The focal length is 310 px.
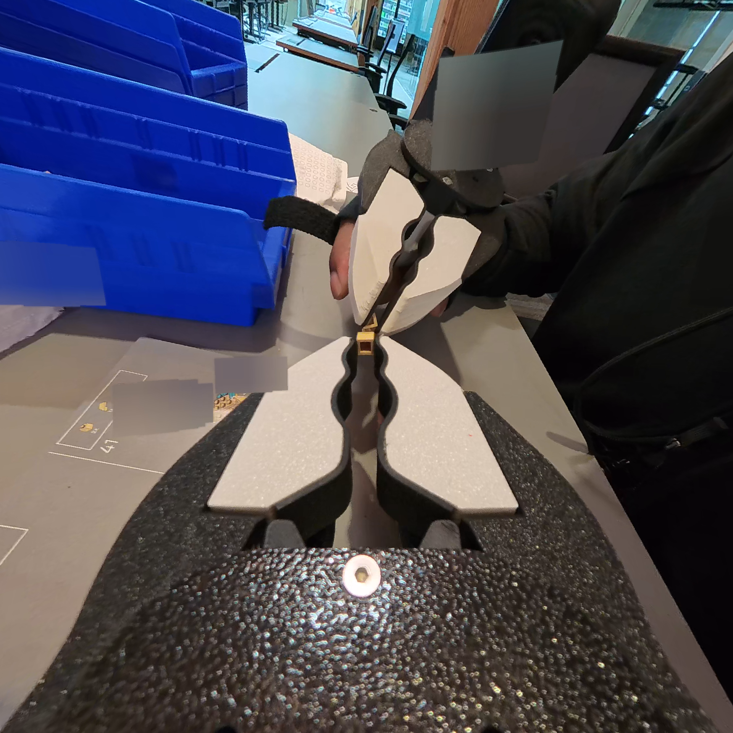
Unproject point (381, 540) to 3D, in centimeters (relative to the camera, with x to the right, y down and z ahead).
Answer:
(0.9, 10.0, 17.7)

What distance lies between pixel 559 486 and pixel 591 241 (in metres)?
0.352

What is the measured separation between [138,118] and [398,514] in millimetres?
418

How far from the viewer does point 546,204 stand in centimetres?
35.6

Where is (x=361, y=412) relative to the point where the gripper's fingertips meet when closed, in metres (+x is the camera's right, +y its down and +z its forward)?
(-0.003, 0.045, 0.087)

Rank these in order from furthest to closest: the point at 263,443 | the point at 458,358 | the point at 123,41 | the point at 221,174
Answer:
the point at 123,41 > the point at 221,174 > the point at 458,358 > the point at 263,443

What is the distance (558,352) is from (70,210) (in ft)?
1.309

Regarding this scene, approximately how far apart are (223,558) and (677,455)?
29.1 cm

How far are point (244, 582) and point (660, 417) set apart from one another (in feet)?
0.977

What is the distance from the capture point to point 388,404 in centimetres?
9.8

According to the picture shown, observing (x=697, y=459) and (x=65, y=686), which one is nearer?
(x=65, y=686)

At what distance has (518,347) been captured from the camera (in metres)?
0.330

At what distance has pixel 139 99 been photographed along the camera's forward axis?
0.286 m

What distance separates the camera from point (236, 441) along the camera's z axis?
7.7 centimetres

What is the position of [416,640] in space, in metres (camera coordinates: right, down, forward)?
(0.007, 0.038, 0.042)

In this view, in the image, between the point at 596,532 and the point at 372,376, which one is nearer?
the point at 596,532

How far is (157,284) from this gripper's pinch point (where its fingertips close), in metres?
0.171

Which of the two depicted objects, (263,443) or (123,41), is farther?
(123,41)

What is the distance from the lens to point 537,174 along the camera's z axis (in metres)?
0.726

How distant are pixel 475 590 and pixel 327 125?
1.169 metres

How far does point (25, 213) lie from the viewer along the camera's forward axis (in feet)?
0.563

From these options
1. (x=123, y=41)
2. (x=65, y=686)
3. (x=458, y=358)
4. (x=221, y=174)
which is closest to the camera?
(x=65, y=686)

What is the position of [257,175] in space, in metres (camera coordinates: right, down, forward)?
(-0.119, -0.209, 0.336)

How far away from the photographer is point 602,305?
0.277 metres

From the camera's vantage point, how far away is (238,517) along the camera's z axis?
0.201 ft

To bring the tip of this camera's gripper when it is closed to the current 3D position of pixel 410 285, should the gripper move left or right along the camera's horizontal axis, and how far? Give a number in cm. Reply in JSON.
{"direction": "right", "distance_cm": 2.2}

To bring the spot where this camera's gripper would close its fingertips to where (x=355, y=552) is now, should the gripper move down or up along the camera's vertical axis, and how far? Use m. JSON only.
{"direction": "down", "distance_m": 0.042}
